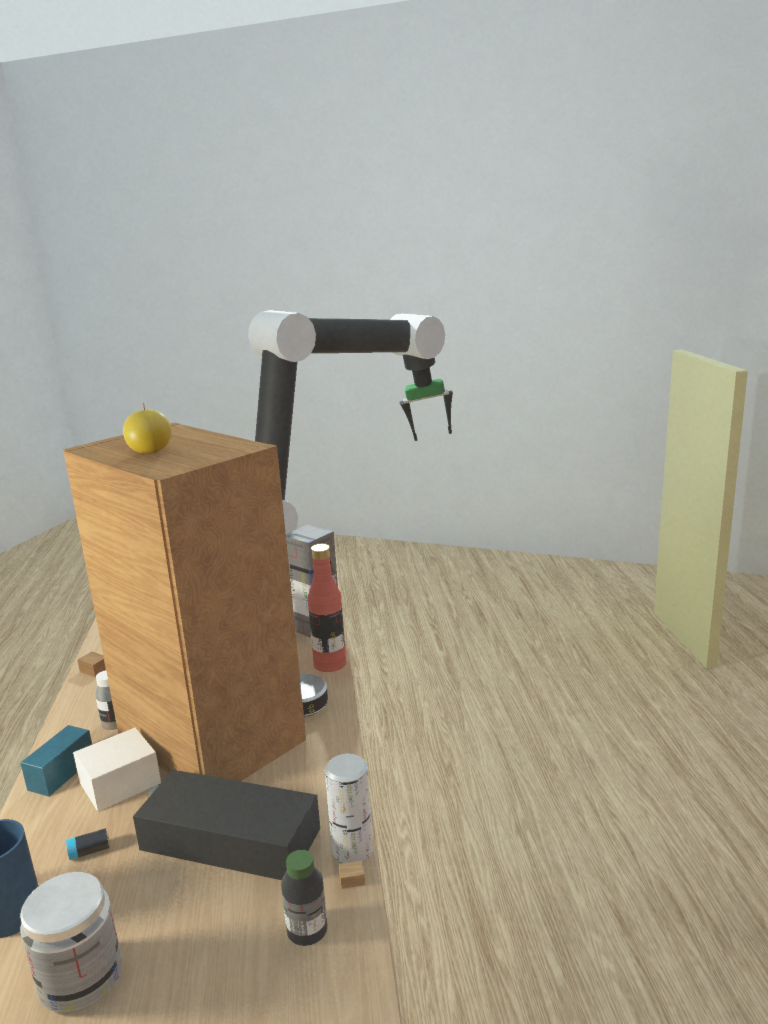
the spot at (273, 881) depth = 99.6cm
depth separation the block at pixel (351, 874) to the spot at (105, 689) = 31.8cm
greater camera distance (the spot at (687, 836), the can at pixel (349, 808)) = the spot at (687, 836)
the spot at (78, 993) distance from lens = 83.1cm
